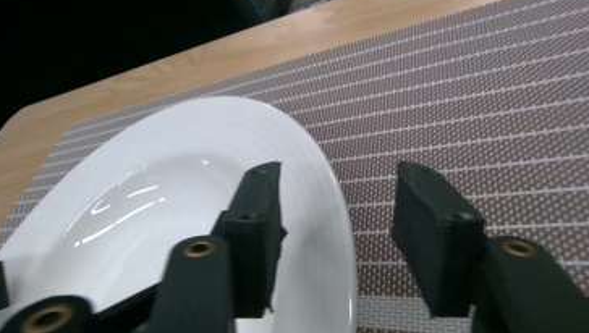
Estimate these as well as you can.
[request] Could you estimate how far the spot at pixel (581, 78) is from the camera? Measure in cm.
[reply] 13.3
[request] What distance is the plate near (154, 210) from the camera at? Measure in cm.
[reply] 19.2
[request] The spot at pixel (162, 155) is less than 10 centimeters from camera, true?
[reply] no
